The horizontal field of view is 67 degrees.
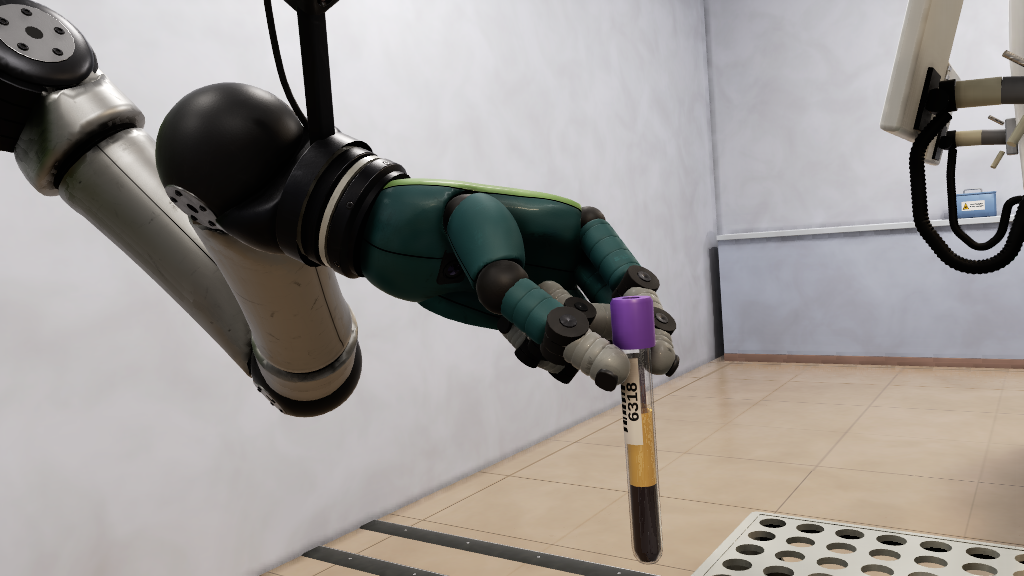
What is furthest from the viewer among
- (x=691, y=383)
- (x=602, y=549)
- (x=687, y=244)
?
(x=687, y=244)

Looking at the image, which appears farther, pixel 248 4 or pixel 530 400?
pixel 530 400

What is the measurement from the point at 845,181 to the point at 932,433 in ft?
8.464

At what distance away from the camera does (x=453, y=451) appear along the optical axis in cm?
350.8

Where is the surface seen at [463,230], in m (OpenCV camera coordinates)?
(-0.021, -0.024, 0.330)

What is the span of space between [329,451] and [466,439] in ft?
2.723

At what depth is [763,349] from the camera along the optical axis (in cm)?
595.2

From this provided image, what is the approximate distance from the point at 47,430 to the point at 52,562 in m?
0.357

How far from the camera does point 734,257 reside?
6013 mm

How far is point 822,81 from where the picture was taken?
579.7cm

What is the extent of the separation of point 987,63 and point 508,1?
3429 mm

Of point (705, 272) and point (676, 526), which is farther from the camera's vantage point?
point (705, 272)

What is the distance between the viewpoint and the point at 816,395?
4.694 m

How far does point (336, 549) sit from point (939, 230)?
174.97 inches

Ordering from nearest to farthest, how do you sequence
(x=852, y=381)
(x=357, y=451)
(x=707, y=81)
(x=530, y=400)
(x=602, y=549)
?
(x=602, y=549), (x=357, y=451), (x=530, y=400), (x=852, y=381), (x=707, y=81)

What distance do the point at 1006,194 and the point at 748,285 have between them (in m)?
1.786

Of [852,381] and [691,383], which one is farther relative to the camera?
[691,383]

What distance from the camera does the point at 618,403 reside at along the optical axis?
4.842 meters

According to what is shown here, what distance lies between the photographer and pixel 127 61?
2312mm

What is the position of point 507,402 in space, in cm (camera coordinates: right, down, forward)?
(-2.2, 56.9, 386.3)

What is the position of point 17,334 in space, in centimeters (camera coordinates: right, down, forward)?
(-130.2, 12.2, 204.6)

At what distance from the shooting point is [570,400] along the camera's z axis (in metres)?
4.365

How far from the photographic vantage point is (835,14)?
18.715ft
